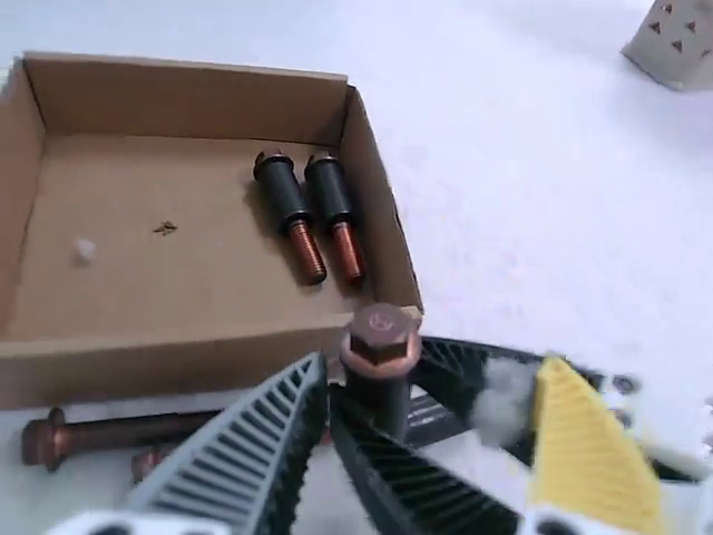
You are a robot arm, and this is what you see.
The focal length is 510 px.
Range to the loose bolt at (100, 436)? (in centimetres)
16.9 cm
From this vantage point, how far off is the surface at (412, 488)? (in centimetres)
8.6 cm
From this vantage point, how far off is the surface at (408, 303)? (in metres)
0.206 m
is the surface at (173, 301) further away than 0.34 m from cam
no
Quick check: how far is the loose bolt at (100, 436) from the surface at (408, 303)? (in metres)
0.121 m
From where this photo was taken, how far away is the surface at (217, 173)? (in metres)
0.264 m
